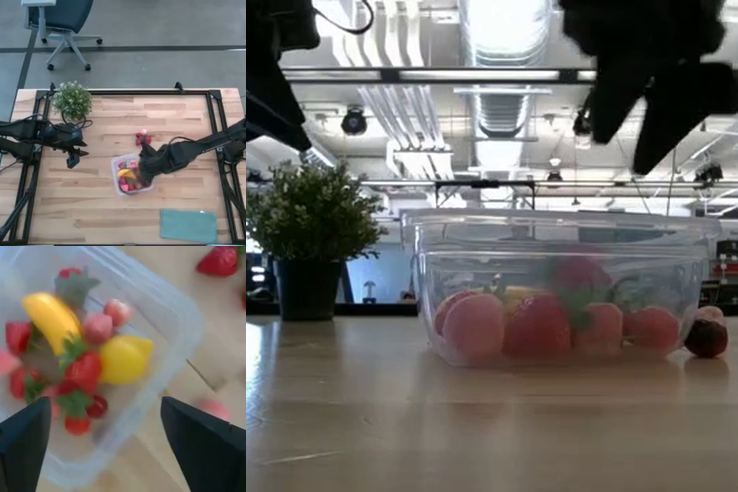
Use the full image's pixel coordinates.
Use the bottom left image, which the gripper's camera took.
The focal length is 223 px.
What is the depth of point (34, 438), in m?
0.080
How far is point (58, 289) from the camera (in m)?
0.229
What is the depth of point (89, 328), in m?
0.200
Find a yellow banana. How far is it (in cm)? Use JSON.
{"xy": [50, 318], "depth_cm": 20.6}
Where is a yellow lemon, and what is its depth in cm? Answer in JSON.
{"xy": [124, 360], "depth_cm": 19.2}
